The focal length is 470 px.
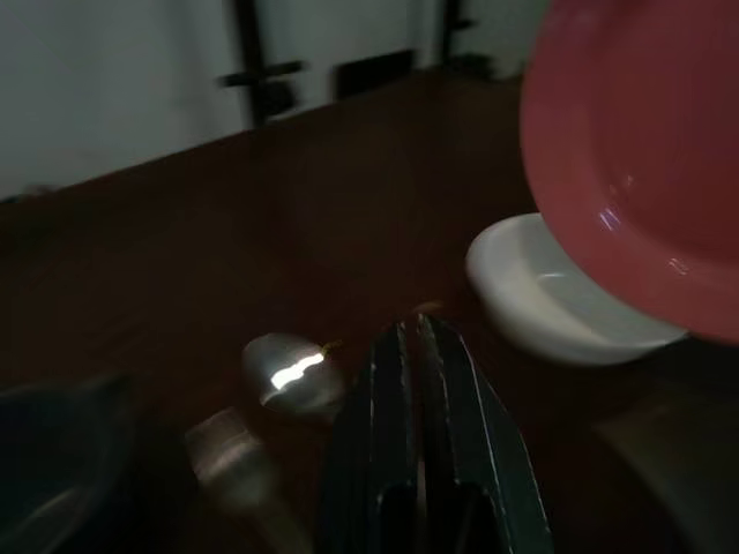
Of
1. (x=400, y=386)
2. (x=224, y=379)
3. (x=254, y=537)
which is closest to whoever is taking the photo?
(x=400, y=386)

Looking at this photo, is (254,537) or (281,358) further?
(281,358)

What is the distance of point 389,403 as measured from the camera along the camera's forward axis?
0.259 feet

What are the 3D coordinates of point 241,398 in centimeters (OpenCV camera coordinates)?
(-7.7, 7.1, 27.3)

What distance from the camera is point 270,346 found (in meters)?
0.30

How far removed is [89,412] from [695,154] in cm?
30.1

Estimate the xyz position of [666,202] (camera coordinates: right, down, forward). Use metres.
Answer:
(0.142, -0.036, 0.230)

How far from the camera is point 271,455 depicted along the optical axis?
0.25 metres

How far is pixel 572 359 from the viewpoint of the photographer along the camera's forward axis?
293 mm

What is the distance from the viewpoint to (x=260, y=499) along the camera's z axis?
0.23 meters

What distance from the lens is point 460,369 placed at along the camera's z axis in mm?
83

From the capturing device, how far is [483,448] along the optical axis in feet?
0.23

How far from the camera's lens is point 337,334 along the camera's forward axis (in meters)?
0.31

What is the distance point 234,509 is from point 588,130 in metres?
0.26

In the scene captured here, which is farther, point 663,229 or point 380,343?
point 663,229

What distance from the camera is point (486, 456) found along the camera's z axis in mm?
70

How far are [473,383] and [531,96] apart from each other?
0.22 m

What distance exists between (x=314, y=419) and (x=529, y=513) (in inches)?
8.34

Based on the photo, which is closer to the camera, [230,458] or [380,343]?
[380,343]

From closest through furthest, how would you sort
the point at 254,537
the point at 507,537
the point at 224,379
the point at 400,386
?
1. the point at 507,537
2. the point at 400,386
3. the point at 254,537
4. the point at 224,379

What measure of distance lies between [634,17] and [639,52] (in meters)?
0.02

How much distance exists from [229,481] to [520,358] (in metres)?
0.18

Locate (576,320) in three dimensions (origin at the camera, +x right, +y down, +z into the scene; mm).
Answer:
(131, 28, 306)
